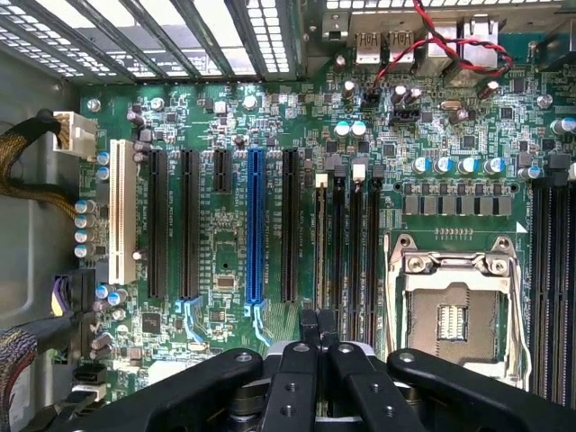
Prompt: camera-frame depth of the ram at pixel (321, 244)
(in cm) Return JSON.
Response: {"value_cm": 20.8}

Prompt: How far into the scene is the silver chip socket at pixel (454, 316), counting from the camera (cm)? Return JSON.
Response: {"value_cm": 20.4}

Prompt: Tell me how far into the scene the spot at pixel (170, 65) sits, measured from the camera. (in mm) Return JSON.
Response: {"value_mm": 196}

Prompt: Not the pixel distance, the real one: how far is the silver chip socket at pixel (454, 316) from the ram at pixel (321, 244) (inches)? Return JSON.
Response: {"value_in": 3.4}

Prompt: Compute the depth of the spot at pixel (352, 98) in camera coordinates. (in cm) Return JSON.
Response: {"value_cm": 20.9}

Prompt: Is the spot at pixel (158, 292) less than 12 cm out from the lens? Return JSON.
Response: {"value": false}

